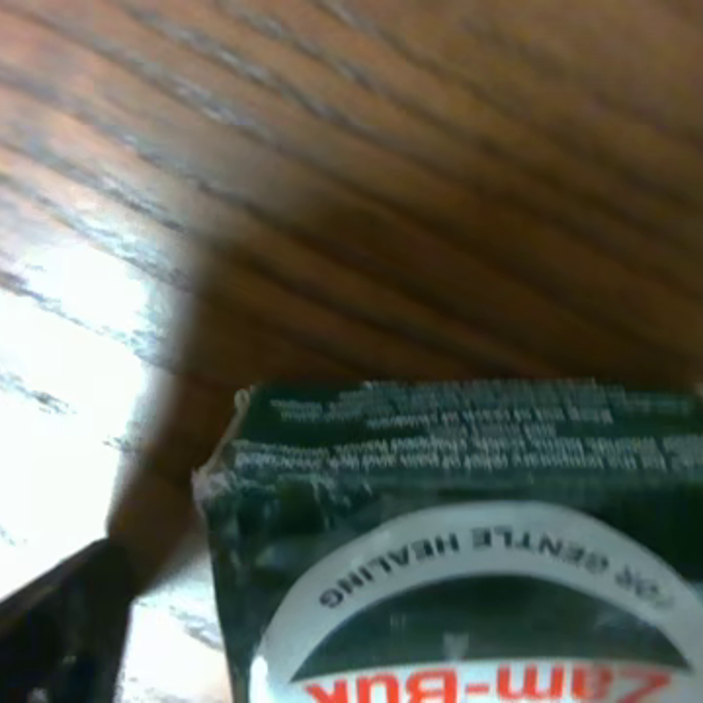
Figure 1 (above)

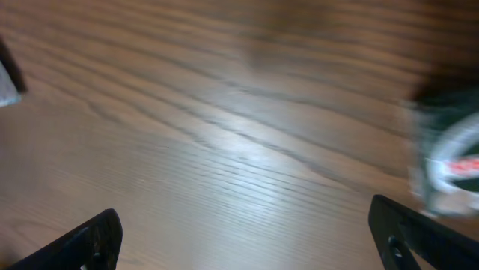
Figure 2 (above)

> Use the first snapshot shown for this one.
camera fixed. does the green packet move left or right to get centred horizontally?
left
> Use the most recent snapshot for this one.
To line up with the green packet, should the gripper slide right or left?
right
